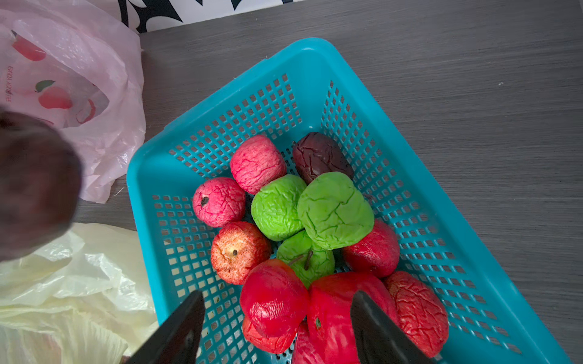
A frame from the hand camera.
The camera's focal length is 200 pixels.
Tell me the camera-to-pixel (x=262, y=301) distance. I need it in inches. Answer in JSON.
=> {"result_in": 6.5}
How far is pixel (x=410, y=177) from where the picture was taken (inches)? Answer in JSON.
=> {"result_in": 6.5}
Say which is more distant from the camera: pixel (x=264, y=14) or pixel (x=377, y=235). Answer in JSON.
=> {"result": "pixel (x=264, y=14)"}
